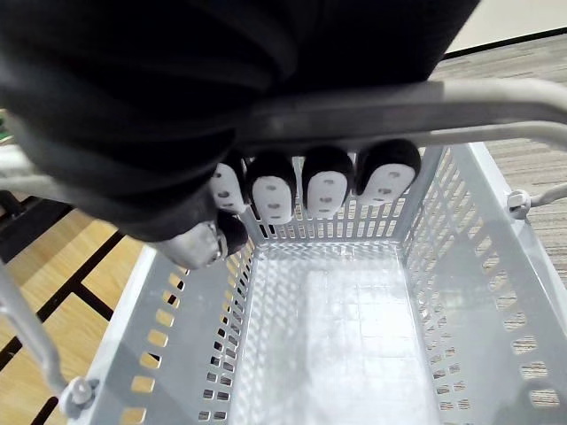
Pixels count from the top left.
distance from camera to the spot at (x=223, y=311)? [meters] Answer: The spot at (x=223, y=311) sits about 0.309 m away.
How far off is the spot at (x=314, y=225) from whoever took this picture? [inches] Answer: It's 15.5 in away.
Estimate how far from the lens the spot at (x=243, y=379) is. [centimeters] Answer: Approximately 32.0 cm.
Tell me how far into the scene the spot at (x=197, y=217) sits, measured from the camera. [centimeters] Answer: Close to 8.1 cm.
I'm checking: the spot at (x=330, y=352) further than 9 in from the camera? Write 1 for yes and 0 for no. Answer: 1
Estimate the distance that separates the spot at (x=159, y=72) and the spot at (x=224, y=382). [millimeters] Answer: It comes to 329 mm.
